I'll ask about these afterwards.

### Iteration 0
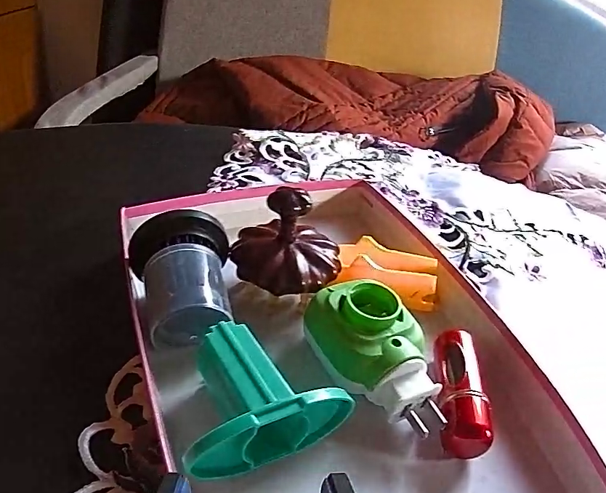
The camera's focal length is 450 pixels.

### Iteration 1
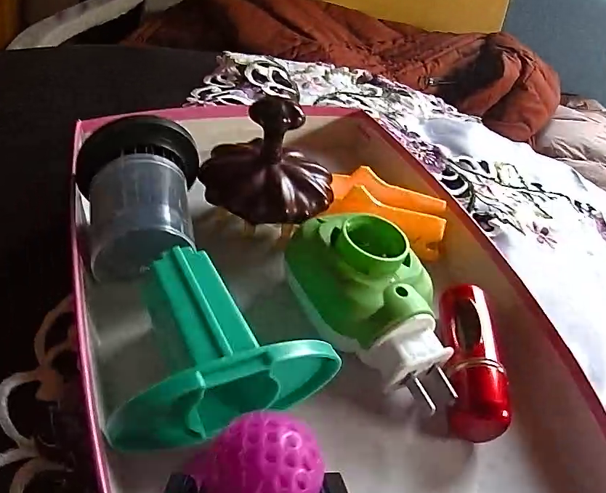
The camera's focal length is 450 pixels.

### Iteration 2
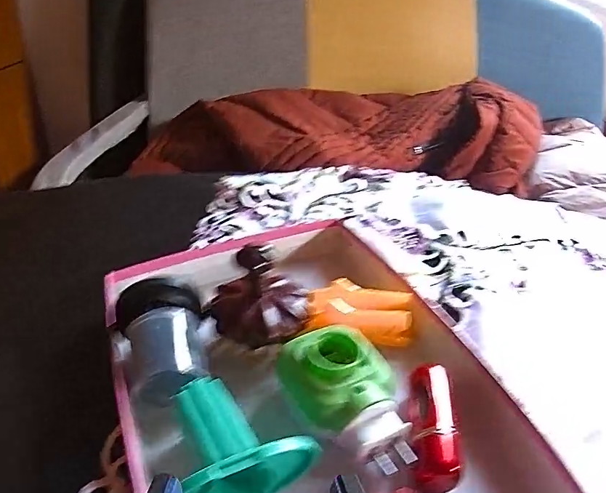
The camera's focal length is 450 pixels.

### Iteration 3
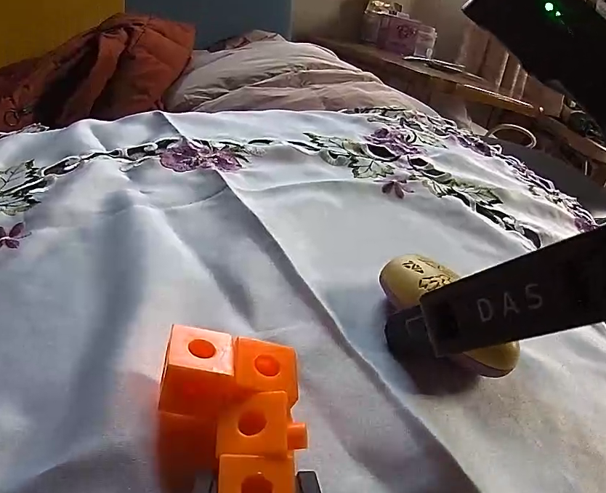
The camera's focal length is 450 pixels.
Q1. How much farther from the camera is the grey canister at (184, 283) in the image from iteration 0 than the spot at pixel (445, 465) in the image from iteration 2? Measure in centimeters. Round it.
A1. 3 centimeters

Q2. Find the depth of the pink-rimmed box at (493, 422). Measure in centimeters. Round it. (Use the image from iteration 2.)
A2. 22 centimeters

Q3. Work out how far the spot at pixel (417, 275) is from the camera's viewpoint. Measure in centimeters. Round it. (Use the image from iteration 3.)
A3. 19 centimeters

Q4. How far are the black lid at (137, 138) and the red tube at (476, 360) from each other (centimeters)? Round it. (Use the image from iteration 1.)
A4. 16 centimeters

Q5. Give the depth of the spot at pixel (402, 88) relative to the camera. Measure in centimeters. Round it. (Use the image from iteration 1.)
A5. 44 centimeters

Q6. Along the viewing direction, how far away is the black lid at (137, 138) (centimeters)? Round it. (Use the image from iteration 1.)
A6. 18 centimeters

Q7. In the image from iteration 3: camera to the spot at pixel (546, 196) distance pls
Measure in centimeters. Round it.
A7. 44 centimeters

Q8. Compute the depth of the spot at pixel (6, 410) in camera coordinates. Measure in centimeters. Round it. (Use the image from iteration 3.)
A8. 11 centimeters

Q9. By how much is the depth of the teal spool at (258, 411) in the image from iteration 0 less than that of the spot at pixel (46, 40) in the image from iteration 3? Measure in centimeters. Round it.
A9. 54 centimeters

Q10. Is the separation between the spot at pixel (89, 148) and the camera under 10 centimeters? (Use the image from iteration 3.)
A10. no

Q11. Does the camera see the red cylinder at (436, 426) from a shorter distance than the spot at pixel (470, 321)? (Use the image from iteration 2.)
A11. yes

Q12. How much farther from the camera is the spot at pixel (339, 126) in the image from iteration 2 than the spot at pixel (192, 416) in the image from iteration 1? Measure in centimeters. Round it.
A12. 67 centimeters

